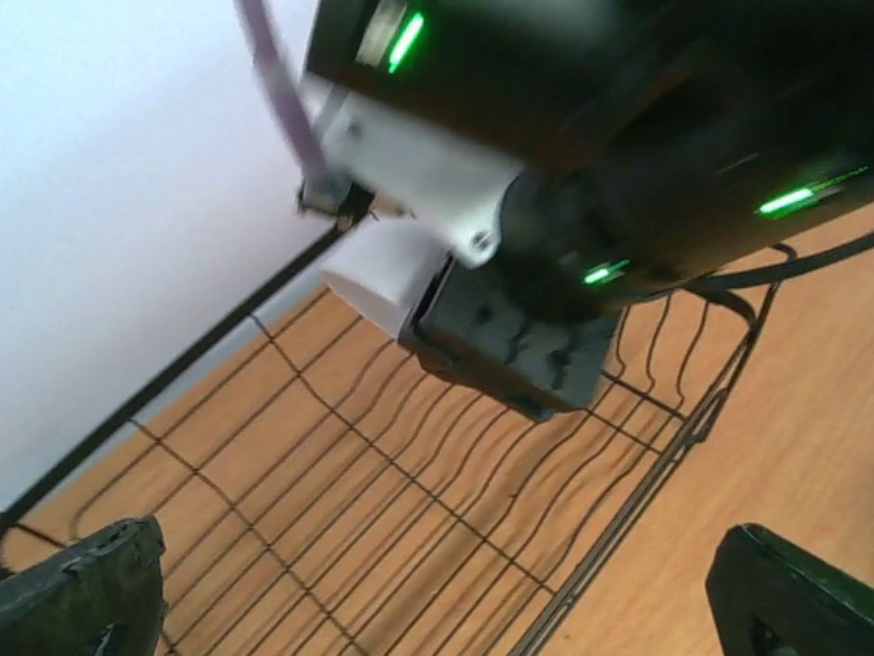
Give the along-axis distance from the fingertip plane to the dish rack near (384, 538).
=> Approximately 30.1 centimeters
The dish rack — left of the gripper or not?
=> Yes
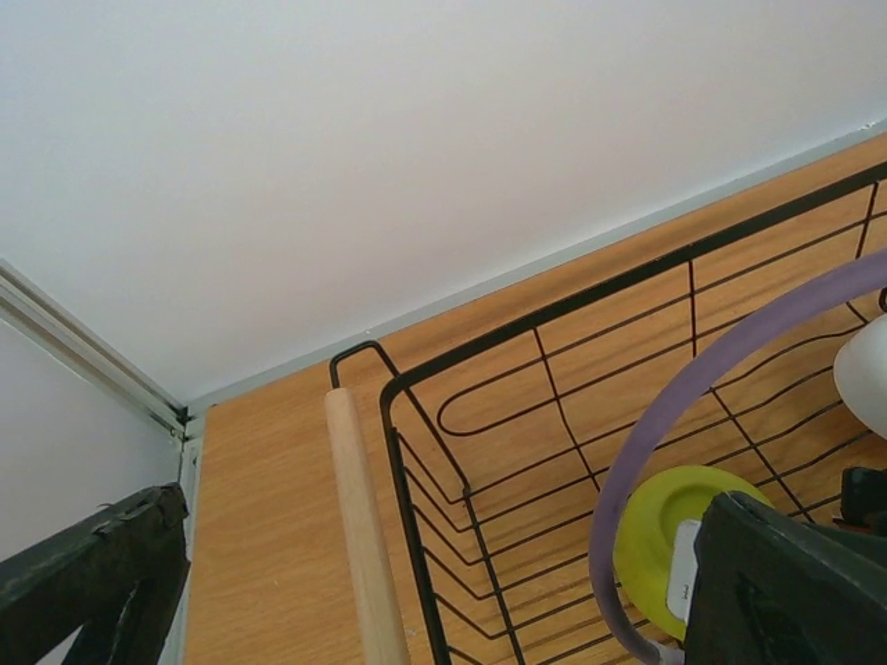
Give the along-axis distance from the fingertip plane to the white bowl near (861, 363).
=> Approximately 24.8 centimeters
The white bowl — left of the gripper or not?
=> No
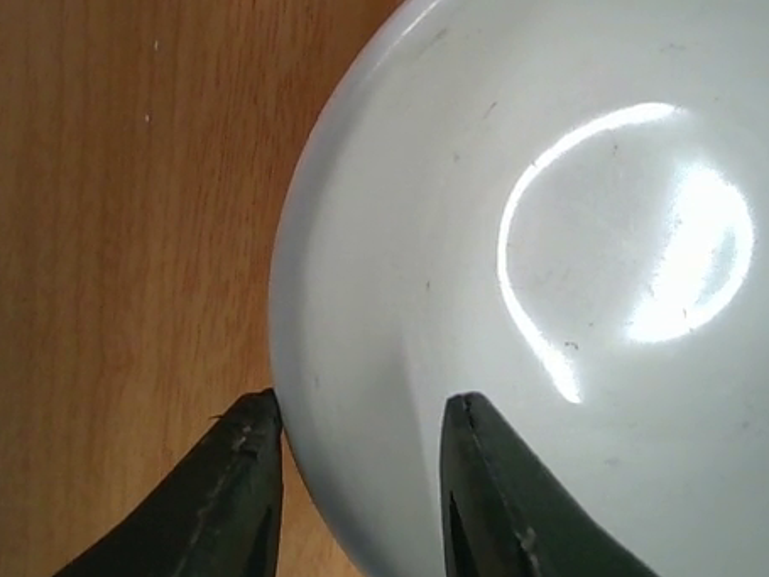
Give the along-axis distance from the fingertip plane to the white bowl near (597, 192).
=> Approximately 5.2 centimeters
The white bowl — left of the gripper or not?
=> No
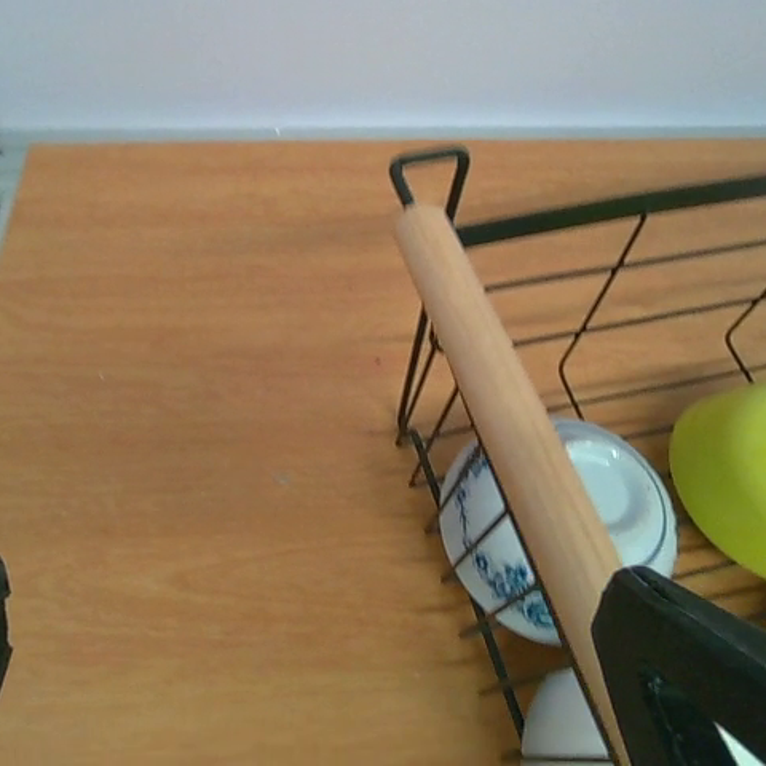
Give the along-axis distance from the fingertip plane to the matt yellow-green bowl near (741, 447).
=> Approximately 19.9 centimeters
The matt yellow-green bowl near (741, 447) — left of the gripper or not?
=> No
